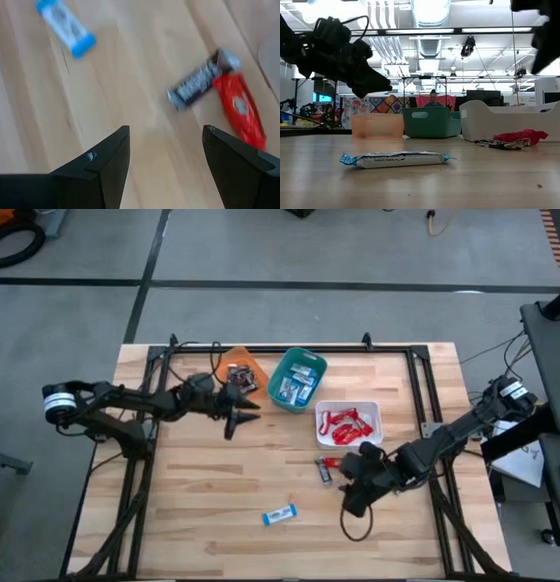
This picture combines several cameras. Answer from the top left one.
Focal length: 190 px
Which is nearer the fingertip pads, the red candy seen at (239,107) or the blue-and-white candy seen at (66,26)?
red candy

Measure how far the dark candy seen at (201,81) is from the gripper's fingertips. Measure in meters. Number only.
0.118

